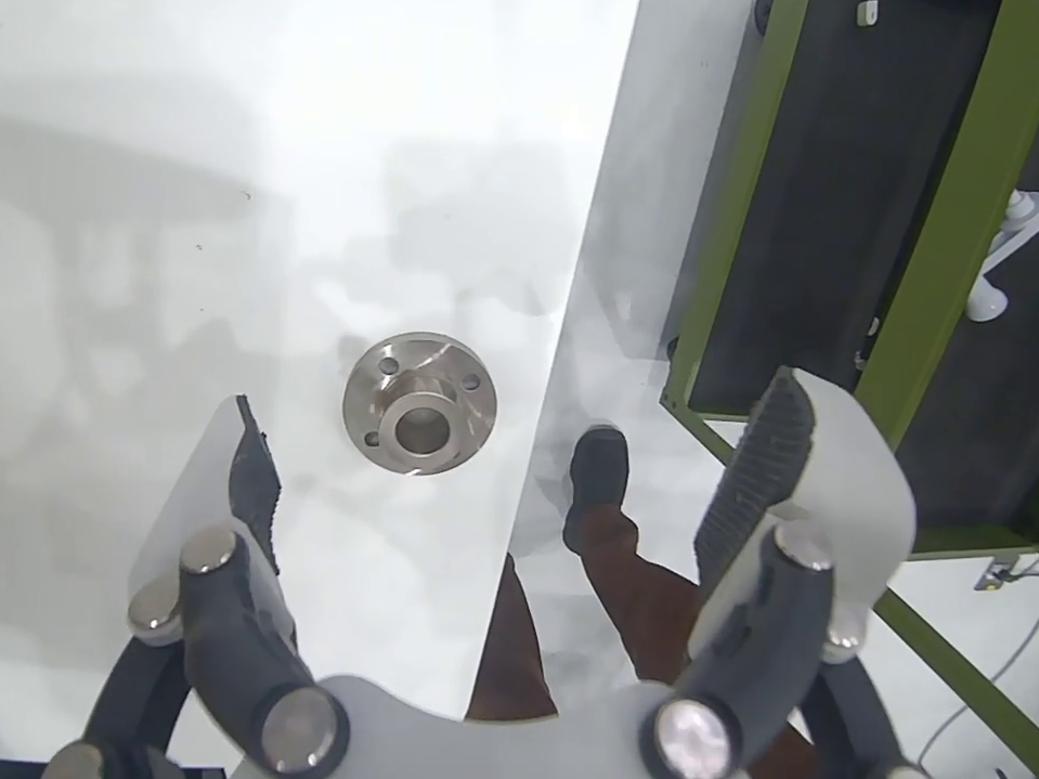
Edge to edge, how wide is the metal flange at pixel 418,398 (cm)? 5.4
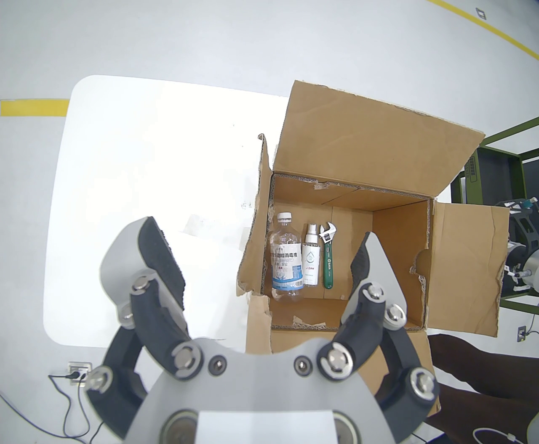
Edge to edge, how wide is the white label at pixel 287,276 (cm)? 5.7
